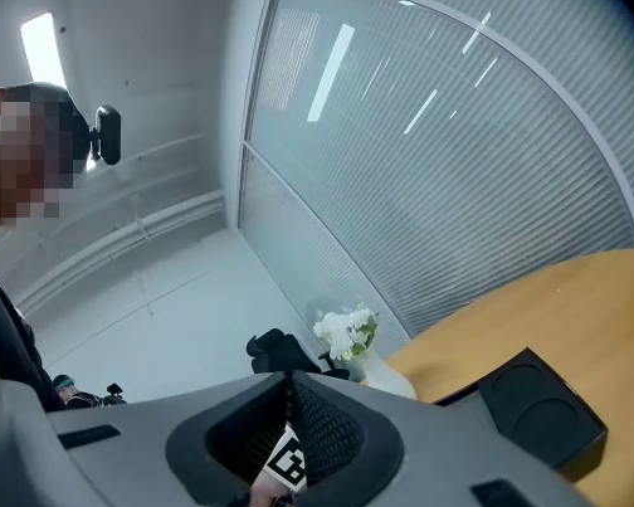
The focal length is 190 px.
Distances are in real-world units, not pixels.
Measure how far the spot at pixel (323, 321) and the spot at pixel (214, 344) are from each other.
approx 1762 mm
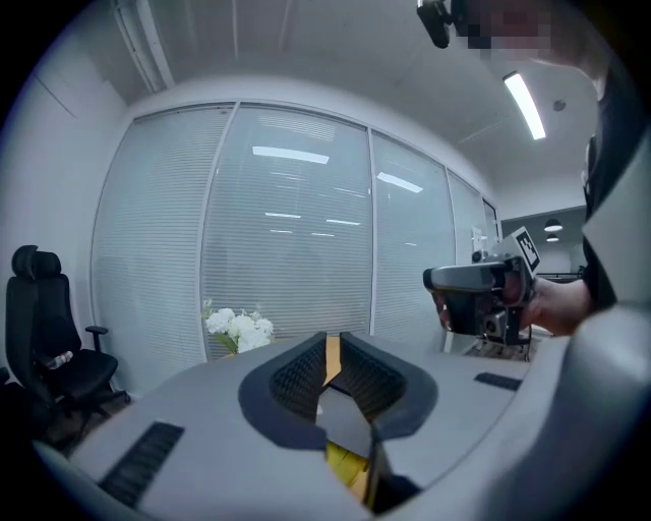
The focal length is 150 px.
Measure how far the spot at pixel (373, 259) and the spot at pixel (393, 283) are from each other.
approx 251 mm
